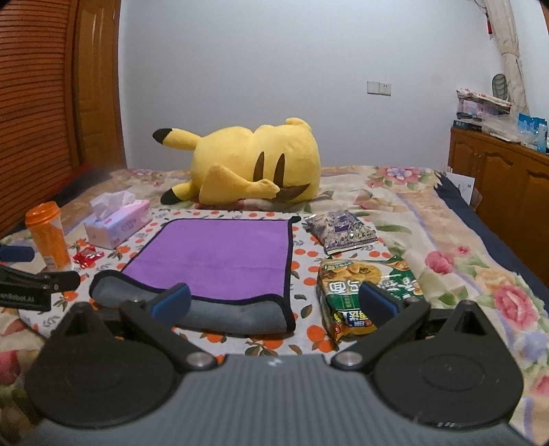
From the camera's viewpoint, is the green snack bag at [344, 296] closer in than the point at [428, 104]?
yes
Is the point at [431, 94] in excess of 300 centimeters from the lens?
no
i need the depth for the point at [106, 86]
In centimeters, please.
144.7 centimeters
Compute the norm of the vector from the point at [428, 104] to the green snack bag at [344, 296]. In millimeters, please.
1796 millimeters
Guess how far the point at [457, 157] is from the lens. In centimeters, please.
143.6 centimeters
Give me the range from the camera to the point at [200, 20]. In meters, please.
1.348 meters
